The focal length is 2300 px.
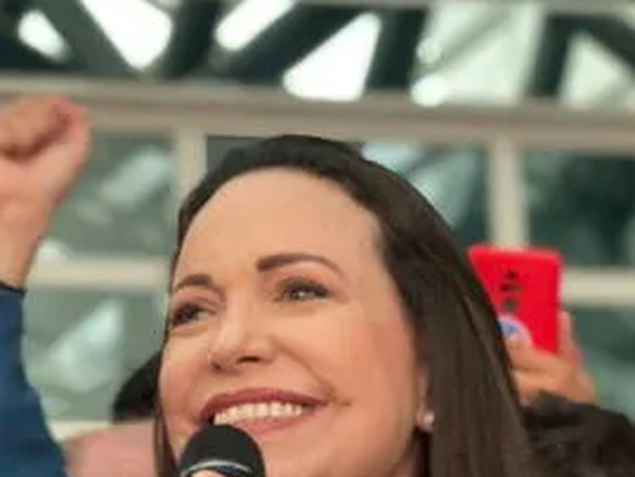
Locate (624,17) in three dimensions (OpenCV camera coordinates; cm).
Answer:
(123, -88, 942)

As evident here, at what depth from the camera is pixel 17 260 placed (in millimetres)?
1741

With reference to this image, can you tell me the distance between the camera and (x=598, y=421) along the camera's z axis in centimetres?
267

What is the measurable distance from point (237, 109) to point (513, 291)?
624cm

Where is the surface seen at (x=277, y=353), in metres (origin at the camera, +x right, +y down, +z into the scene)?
(-0.03, 0.09, 1.73)

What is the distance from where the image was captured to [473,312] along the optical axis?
187 cm

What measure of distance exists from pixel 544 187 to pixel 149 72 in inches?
69.6

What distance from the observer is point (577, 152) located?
9.71 meters

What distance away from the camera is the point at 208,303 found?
178cm

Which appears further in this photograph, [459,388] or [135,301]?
[135,301]

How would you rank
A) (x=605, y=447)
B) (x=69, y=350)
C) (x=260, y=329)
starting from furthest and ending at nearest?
1. (x=69, y=350)
2. (x=605, y=447)
3. (x=260, y=329)

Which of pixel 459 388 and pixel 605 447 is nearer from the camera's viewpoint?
pixel 459 388

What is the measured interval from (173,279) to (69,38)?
23.6 feet

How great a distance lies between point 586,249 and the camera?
9.53m

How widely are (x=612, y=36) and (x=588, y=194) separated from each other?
0.69m

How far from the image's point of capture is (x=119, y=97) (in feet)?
30.0

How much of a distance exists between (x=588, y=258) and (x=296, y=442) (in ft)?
25.6

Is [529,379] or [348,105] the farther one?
[348,105]

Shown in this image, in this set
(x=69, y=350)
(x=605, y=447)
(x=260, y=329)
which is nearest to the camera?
(x=260, y=329)

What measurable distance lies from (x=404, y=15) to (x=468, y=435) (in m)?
7.33

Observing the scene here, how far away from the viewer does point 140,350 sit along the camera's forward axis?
8.57 m

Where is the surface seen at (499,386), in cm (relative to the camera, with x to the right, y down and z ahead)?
(15, 12, 185)

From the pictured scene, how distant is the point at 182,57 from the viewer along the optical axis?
9022 millimetres
